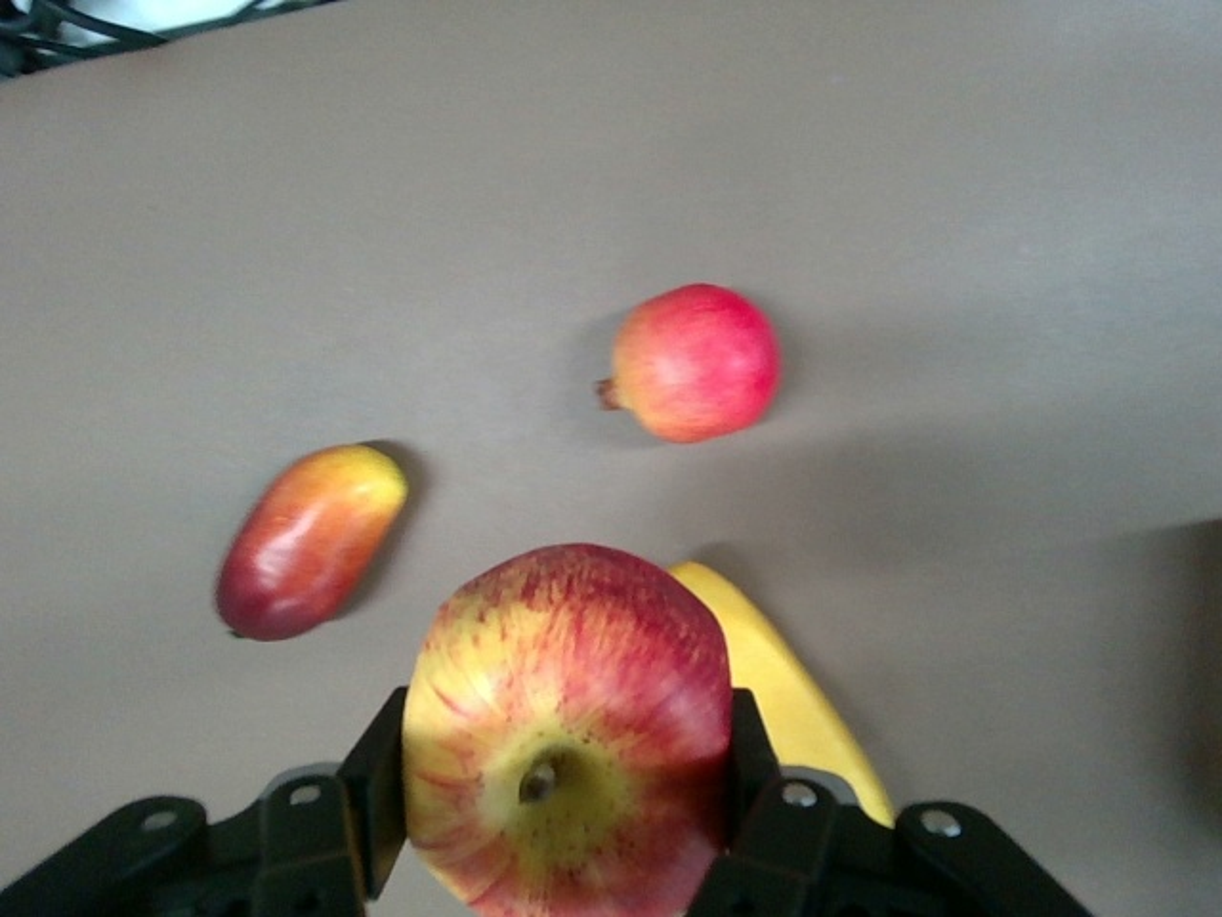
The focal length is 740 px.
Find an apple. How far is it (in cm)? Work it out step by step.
Pixel: (566, 715)
Opposite edges: (403, 730), (728, 730)
Apparent size = 728 - 403 = 325 px
Actual size ≈ 5.8 cm
Distance = focal length · actual size / apparent size = 740 · 5.8 / 325 = 13.2 cm
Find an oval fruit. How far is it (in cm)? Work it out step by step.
Pixel: (302, 549)
Opposite edges: (249, 636), (367, 447)
Apparent size = √((367 - 249)² + (636 - 447)²) = 223 px
Actual size ≈ 11.5 cm
Distance = focal length · actual size / apparent size = 740 · 11.5 / 223 = 38.2 cm
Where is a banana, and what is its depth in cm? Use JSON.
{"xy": [808, 734], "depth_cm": 36.7}
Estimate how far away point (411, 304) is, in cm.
40.1
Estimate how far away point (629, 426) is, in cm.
39.9
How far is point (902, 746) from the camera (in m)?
0.406
